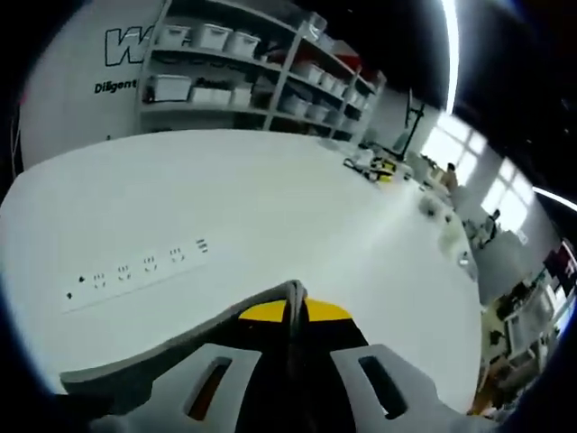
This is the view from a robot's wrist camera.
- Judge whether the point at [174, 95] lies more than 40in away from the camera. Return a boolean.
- True
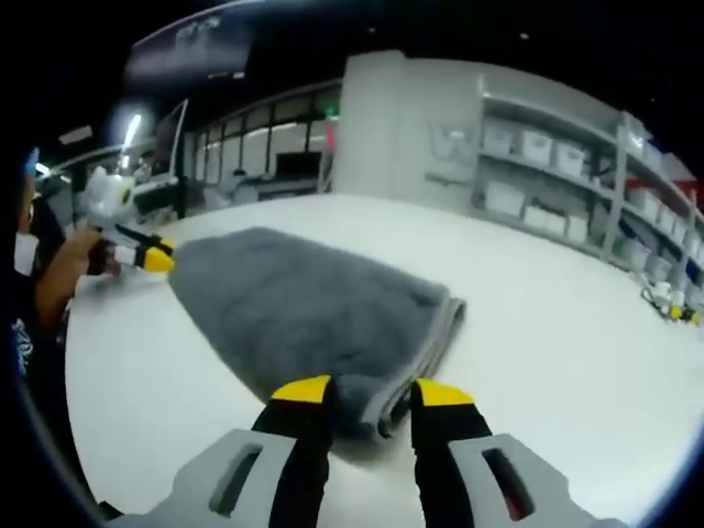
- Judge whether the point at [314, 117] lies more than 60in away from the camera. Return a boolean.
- True
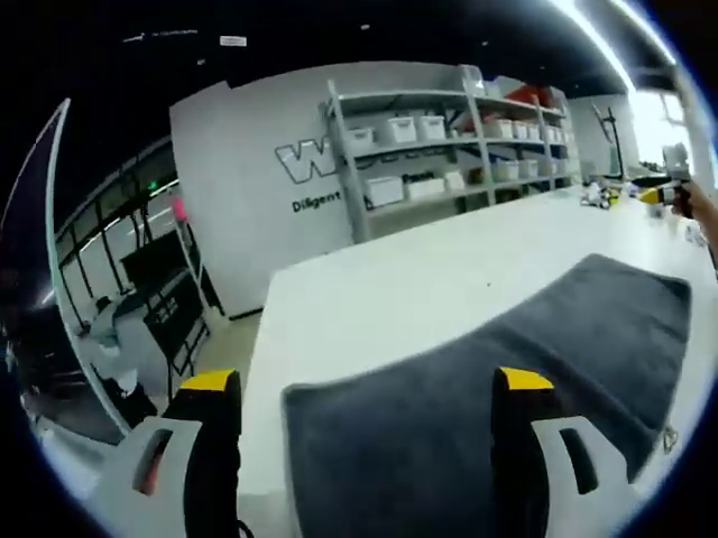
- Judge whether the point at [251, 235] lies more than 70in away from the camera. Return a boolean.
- True
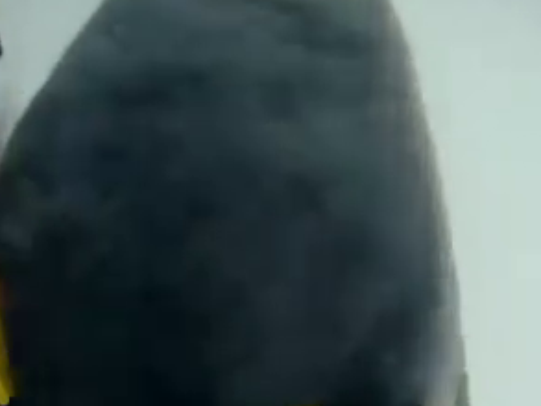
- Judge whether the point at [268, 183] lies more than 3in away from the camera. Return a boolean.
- True
